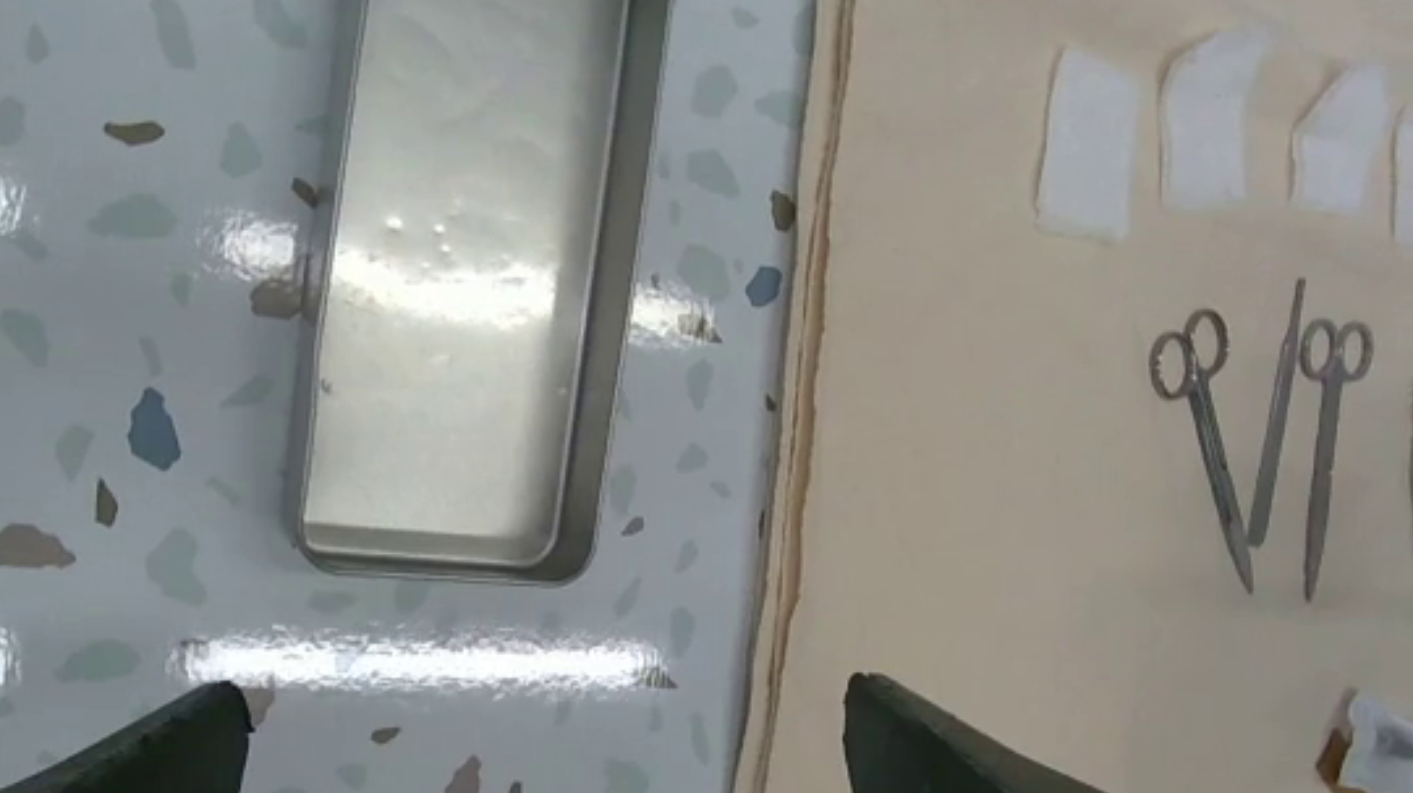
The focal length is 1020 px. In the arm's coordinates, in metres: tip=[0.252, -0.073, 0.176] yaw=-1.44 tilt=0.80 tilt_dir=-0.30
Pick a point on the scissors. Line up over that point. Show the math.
Scissors: pixel (1199, 370)
Going straight down, the gripper lands at: (338, 536)
Gap right in the image ≈ 0.373 m
Gap up in the image ≈ 0.054 m
Image right, in the arm's axes = (cos(yaw), sin(yaw)) = (cos(-1.44), sin(-1.44)) = (0.130, -0.991)
Image up, in the arm's axes = (-sin(yaw), cos(yaw)) = (0.991, 0.130)
Move = gap right × image right + gap up × image up = 0.373 × (0.130, -0.991) + 0.054 × (0.991, 0.130) = (0.102, -0.363) m
Target = tip + move = (0.252, -0.073) + (0.102, -0.363) = (0.354, -0.436) m
Length of the move = √(0.102² + (-0.363)²) = 0.377 m
Lined up before the move (within 0.02 m)? 0.377 ≥ 0.02, so no
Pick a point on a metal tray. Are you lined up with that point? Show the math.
Metal tray: pixel (472, 265)
Going straight down, the gripper lands at: (338, 536)
Gap right in the image ≈ 0.042 m
Gap up in the image ≈ 0.079 m
Image right, in the arm's axes = (cos(yaw), sin(yaw)) = (cos(-1.44), sin(-1.44)) = (0.130, -0.991)
Image up, in the arm's axes = (-sin(yaw), cos(yaw)) = (0.991, 0.130)
Move = gap right × image right + gap up × image up = 0.042 × (0.130, -0.991) + 0.079 × (0.991, 0.130) = (0.084, -0.031) m
Target = tip + move = (0.252, -0.073) + (0.084, -0.031) = (0.336, -0.104) m
Length of the move = √(0.084² + (-0.031)²) = 0.090 m
Lined up (within 0.02 m)? 0.090 ≥ 0.02, so no
